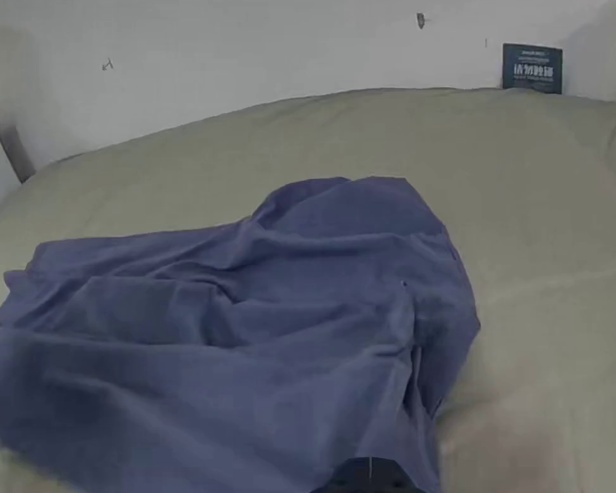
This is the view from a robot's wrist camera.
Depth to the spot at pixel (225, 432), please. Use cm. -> 18.8 centimeters.
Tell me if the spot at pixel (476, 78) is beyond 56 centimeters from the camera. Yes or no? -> yes
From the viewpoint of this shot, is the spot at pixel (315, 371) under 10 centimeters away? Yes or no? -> no
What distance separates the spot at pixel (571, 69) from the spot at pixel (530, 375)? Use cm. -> About 100.6 centimeters, straight-line.
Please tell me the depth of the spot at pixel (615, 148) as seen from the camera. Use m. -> The spot at pixel (615, 148) sits about 0.416 meters away.
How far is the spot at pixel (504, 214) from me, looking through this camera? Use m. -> 0.335 meters or so.
